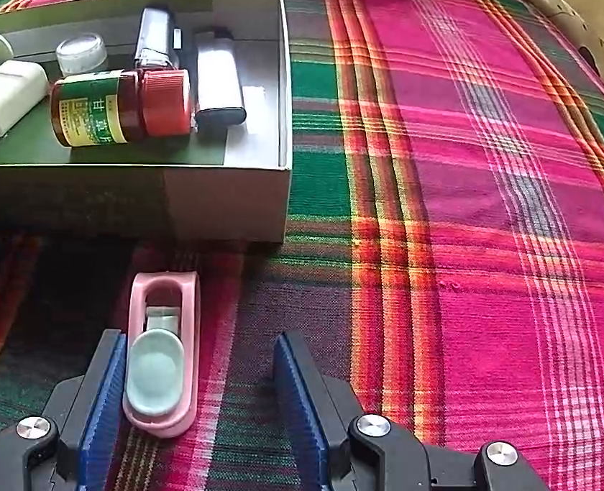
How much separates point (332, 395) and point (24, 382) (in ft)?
0.31

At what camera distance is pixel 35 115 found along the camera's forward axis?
0.18 meters

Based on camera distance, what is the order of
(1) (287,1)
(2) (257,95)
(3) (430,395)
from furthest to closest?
1. (1) (287,1)
2. (2) (257,95)
3. (3) (430,395)

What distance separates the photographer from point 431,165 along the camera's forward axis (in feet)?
0.61

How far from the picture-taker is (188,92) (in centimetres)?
16.4

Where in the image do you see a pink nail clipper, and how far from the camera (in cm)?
(165, 361), 10.5 cm

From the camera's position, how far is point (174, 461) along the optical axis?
0.350 feet

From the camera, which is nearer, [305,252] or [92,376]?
[92,376]

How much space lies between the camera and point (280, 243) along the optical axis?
0.15 m

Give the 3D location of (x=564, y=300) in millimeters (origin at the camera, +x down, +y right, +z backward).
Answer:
(21, 103, -149)

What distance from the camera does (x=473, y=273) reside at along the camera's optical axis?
0.15m

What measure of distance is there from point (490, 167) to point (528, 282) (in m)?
0.06

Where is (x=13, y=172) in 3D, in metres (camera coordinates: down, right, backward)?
(-0.024, -0.091, -0.118)

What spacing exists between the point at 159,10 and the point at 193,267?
0.493ft

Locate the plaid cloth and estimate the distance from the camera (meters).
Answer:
(489, 181), 0.183 meters

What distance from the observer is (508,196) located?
178 millimetres

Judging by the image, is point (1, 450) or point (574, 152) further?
point (574, 152)

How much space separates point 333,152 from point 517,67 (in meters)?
0.17

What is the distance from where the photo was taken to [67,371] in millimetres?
117
